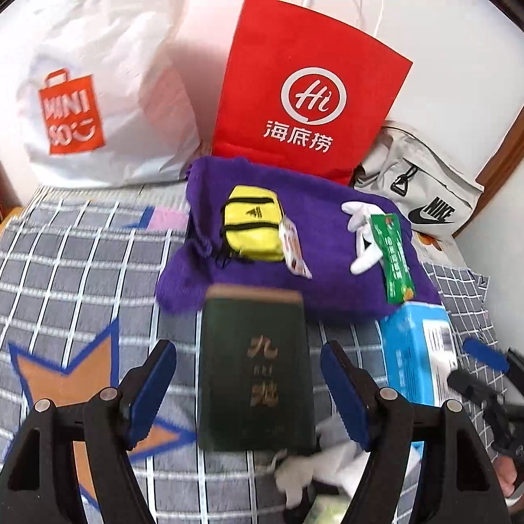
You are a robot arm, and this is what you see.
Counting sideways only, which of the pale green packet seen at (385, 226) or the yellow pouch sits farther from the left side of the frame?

The pale green packet.

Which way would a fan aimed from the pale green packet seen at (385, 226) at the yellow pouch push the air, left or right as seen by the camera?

Left.

